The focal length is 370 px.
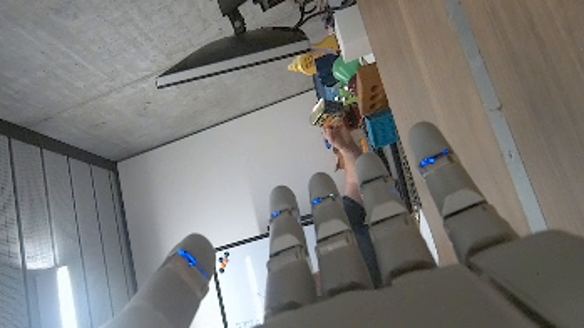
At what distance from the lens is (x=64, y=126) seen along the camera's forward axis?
188.8cm

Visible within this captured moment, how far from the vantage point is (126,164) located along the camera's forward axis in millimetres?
2516

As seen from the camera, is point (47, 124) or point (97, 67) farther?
point (47, 124)

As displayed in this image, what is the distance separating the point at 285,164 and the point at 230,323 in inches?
37.98

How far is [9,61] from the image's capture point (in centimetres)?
134.7

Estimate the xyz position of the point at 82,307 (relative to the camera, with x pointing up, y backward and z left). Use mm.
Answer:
(-680, -1748, 1086)

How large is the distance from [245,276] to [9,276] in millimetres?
1114

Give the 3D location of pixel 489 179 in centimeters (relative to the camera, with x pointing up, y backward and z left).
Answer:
(-1.1, -27.4, -13.3)

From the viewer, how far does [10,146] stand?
1.626 metres

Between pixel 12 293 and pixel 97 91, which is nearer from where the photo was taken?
pixel 12 293

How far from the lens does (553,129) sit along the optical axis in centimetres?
19.2

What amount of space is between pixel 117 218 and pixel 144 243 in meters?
0.235

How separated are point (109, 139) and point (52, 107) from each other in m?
0.510

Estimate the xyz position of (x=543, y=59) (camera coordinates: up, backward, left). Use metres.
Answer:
(0.042, -0.185, -0.110)

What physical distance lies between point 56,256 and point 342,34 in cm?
170.5

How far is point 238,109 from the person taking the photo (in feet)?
7.870

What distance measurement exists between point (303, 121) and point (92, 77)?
129.0 cm

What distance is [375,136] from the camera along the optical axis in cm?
75.3

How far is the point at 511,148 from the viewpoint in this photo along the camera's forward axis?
0.235m

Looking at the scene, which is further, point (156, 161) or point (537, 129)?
point (156, 161)

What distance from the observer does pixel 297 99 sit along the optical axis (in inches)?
98.30

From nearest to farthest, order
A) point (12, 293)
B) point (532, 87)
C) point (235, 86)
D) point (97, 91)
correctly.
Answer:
point (532, 87) → point (12, 293) → point (97, 91) → point (235, 86)

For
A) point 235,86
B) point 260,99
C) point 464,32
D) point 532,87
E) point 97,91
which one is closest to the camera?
point 532,87
